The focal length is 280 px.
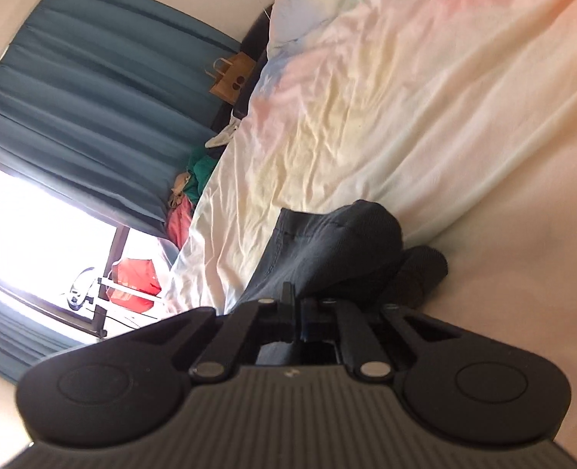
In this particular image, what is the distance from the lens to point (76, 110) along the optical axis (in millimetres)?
1332

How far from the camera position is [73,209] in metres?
1.628

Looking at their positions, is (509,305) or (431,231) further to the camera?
(431,231)

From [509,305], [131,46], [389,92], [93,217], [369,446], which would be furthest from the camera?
[93,217]

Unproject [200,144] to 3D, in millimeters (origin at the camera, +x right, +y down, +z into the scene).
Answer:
(-582, -588, 1747)

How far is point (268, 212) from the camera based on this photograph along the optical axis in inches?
19.00

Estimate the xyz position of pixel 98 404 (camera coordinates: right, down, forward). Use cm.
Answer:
(-3.8, 3.5, 4.0)

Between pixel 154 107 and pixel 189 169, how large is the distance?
0.624 m

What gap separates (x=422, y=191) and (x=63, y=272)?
231.4cm

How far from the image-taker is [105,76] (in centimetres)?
136.1

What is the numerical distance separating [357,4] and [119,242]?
6.430 feet

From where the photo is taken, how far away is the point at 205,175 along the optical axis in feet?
4.288

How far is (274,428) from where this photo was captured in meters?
0.043

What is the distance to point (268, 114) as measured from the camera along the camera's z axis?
2.090 ft

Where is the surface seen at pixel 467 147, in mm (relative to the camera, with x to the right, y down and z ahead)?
(134, -64, 176)

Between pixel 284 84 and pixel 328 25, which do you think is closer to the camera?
pixel 328 25

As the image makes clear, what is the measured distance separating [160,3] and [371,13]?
1.923 metres

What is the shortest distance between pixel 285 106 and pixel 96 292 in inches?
52.76

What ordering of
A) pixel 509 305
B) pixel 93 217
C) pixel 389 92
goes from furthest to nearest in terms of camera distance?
pixel 93 217 > pixel 389 92 > pixel 509 305

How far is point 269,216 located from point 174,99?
5.307 feet

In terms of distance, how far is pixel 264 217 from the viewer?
0.490 meters

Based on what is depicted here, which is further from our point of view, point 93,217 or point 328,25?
point 93,217

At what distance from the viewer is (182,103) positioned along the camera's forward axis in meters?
1.661
